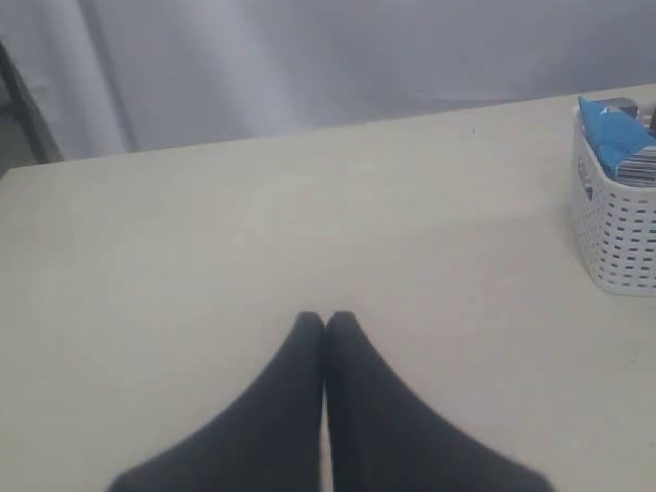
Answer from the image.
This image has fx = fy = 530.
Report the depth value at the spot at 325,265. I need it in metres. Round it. That's 0.45m.
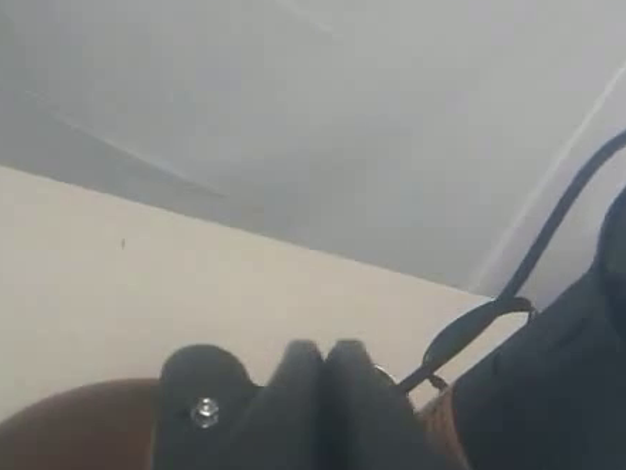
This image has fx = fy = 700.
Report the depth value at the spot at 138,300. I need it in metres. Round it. That's 0.56m.
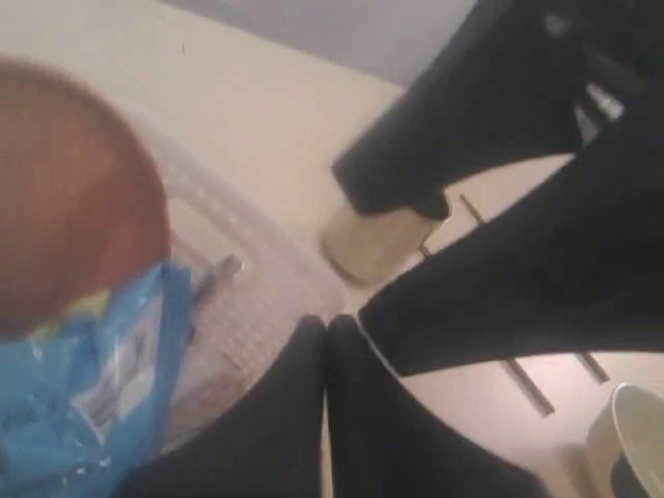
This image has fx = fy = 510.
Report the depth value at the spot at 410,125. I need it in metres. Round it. That's 0.17m.
